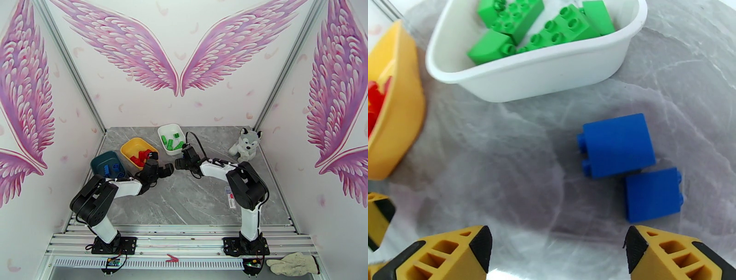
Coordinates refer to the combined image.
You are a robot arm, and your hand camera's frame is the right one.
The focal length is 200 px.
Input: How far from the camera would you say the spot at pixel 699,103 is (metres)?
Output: 0.132 meters
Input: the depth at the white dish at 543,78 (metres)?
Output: 0.120 meters
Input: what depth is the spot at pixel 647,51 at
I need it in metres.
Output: 0.151 meters
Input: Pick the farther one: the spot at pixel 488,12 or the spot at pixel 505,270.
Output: The spot at pixel 488,12
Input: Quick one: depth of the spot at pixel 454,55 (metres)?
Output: 0.137 meters
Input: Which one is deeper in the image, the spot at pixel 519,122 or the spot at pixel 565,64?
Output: The spot at pixel 519,122
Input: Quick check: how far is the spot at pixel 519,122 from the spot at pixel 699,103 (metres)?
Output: 0.158 meters
